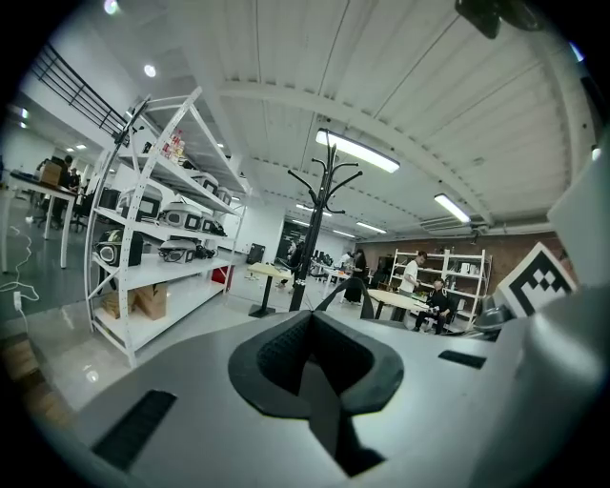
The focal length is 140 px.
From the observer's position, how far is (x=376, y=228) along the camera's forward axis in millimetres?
4659

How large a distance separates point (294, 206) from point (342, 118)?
3873 millimetres

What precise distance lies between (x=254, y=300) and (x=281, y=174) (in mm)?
3014

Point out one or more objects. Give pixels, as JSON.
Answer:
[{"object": "black strap", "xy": [350, 291]}]

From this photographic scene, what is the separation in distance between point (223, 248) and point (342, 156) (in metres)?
5.375

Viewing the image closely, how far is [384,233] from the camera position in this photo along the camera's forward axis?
478.2 centimetres

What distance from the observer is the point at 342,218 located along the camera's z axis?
4.818 meters

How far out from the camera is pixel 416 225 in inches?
146.96

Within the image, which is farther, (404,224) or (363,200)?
(404,224)

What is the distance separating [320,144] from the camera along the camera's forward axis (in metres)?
2.093

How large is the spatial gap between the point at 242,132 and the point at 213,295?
2766 millimetres

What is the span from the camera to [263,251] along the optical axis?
16.838ft

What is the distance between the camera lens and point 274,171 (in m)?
3.332

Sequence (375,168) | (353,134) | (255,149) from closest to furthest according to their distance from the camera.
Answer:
(353,134) → (375,168) → (255,149)

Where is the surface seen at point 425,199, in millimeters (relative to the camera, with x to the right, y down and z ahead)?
(2609, -940, 2557)

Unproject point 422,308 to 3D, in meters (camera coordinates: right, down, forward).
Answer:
(1.585, 0.902, 1.547)

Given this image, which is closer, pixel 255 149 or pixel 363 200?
pixel 255 149

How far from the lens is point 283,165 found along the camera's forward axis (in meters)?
3.011
